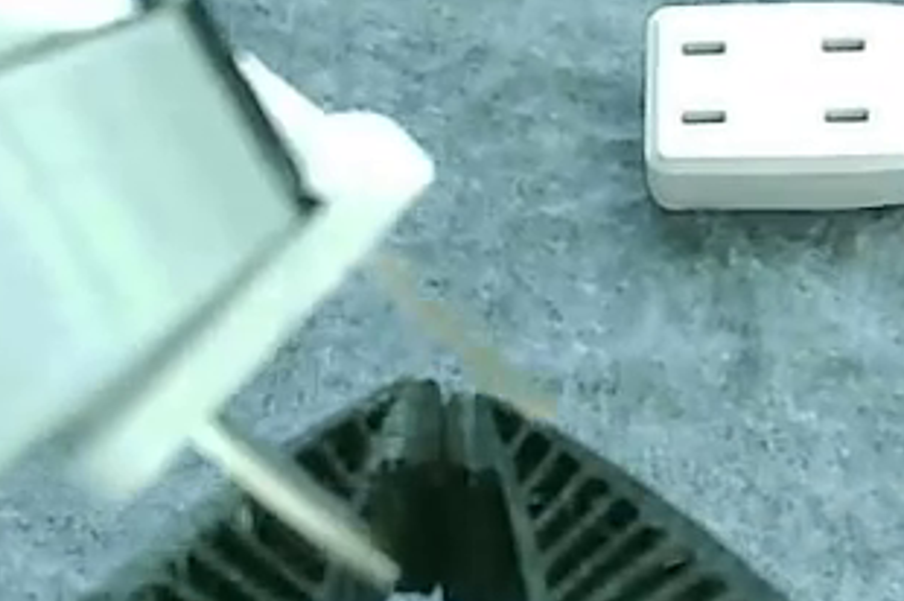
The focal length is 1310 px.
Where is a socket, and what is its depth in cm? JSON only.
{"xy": [803, 109], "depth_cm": 20.4}
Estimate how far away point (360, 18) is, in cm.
24.7
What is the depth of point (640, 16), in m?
0.24
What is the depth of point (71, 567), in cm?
20.7
